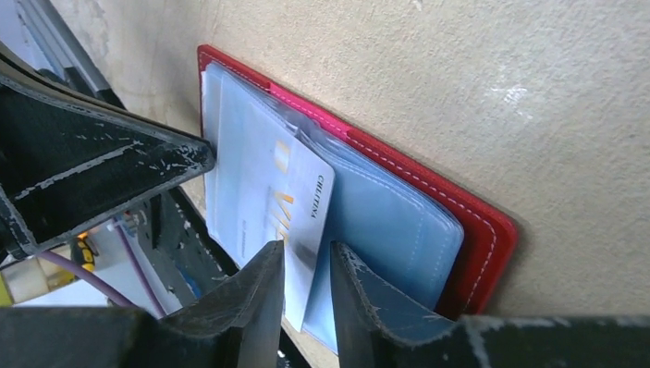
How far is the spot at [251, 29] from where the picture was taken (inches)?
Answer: around 6 in
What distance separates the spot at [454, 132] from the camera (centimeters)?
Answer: around 10 cm
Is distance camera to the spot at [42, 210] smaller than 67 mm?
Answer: nope
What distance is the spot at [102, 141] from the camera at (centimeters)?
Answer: around 16 cm
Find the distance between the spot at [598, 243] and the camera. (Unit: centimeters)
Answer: around 9 cm
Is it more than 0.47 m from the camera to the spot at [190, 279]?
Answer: nope
